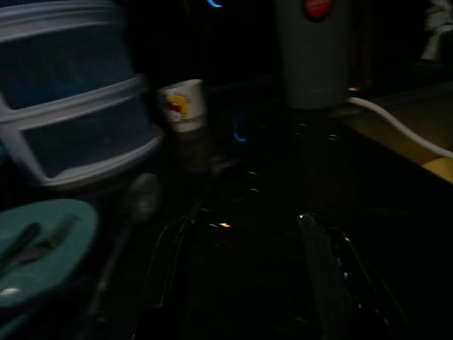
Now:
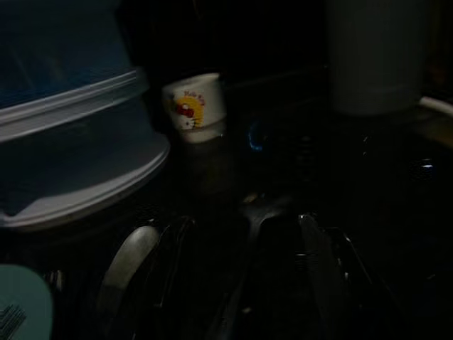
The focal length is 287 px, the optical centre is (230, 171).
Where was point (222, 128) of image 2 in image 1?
[204, 121]
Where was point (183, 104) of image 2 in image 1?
[173, 102]
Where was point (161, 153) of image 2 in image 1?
[156, 138]
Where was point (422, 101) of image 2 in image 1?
[351, 100]
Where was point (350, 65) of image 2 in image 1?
[295, 73]
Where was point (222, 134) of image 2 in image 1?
[204, 125]
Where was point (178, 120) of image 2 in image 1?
[169, 114]
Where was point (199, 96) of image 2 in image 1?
[185, 96]
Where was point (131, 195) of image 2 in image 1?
[134, 166]
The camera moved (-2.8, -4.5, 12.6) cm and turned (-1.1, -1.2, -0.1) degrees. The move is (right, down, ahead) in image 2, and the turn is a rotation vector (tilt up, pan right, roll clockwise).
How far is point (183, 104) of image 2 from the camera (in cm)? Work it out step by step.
Same point in image 1: (173, 102)
Lens distortion: small
Corrected for the turn = (173, 102) rotated by (1.1, 1.2, 0.1) degrees = (179, 96)
Shift in y = 96 - 104 = -8 px, too small to triangulate
Depth by eye ≈ 38.2 cm
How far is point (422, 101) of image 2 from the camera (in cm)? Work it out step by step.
Same point in image 1: (351, 100)
Lens distortion: small
Corrected for the turn = (351, 100) rotated by (1.1, 1.2, 0.1) degrees = (359, 94)
Shift in x = 359 - 422 = -63 px
Pixels from centre = 359 - 230 = 129 px
Depth = (focal length * move right - pixels from centre * move ahead) / shift = (287 * (-2.8) - 129 * 12.6) / (-63) = (-803.6 - 1625.4) / (-63) = -2429 / (-63) = 38.6 cm
